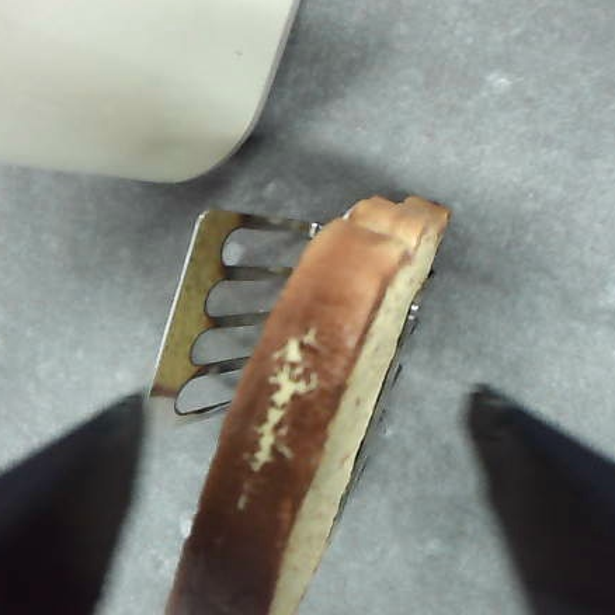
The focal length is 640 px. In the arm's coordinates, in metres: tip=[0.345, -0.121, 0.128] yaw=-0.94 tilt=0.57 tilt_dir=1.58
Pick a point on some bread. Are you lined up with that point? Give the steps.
Bread: at (301, 412)
Spot straight below the gripper: (309, 407)
Gap right in the image ~ 0.012 m
Gap up in the image ~ 0.006 m
Image right, in the arm's axes = (cos(yaw), sin(yaw)) = (cos(-0.94), sin(-0.94)) = (0.590, -0.808)
Image up, in the arm's axes = (-sin(yaw), cos(yaw)) = (0.808, 0.590)
Move = gap right * image right + gap up * image up = 0.012 * (0.590, -0.808) + 0.006 * (0.808, 0.590) = (0.012, -0.006) m
New position = tip + move = (0.345, -0.121) + (0.012, -0.006) = (0.357, -0.127) m
Length of the move = sqrt(0.012**2 + (-0.006)**2) = 0.013 m
Lined up (within 0.02 m)? 0.013 < 0.02, so yes
